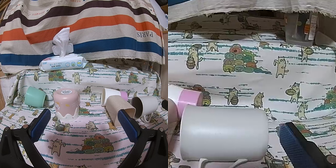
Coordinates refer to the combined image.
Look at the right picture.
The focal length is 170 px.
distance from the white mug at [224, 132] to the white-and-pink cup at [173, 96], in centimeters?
Straight-line distance, the white mug at [224, 132] to the white-and-pink cup at [173, 96]: 14.7 cm.
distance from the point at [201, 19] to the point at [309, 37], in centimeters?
Straight-line distance, the point at [201, 19] to the point at [309, 37]: 31.9 cm.
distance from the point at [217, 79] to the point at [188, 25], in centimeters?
Straight-line distance, the point at [217, 79] to the point at [188, 25]: 22.8 cm.
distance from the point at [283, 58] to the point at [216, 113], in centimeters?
Straight-line distance, the point at [283, 58] to the point at [216, 113]: 23.3 cm.
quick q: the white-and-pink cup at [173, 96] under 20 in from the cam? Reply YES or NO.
YES
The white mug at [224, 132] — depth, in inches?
The camera sees the white mug at [224, 132] at a depth of 7.7 in.
